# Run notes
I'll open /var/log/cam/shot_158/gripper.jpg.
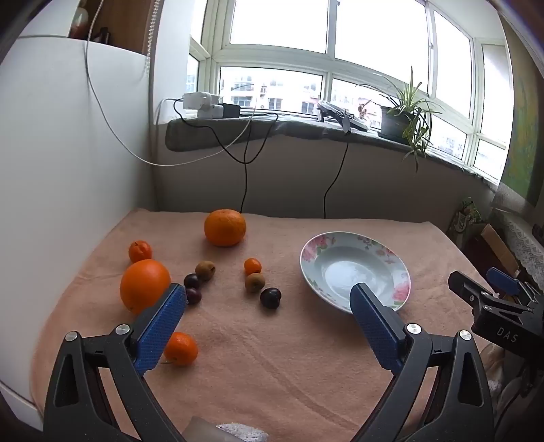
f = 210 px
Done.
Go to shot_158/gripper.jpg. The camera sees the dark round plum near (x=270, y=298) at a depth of 9.7 inches.
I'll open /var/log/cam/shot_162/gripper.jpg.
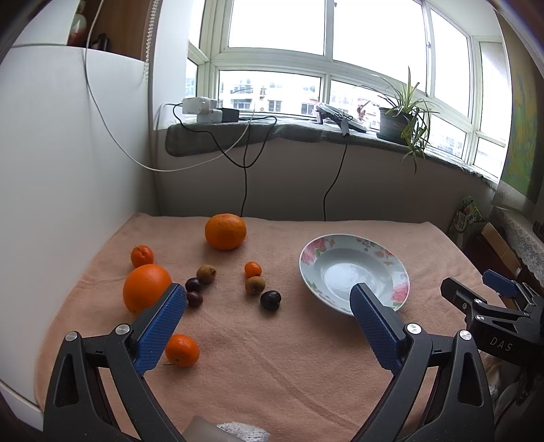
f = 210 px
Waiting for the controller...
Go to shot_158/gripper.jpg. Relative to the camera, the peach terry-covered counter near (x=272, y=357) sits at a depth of 7.5 inches.
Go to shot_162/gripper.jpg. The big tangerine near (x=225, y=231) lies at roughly 13.1 inches from the camera.
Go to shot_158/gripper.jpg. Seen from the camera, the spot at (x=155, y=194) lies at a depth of 21.8 inches.
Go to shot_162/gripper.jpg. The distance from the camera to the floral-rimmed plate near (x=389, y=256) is 12.3 inches.
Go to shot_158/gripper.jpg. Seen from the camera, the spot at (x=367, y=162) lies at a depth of 21.1 inches.
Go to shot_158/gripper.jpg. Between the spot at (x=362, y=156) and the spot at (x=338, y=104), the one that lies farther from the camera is the spot at (x=338, y=104).
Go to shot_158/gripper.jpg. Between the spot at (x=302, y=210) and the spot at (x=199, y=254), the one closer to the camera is the spot at (x=199, y=254).
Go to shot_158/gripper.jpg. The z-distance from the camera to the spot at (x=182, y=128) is 18.3 inches.
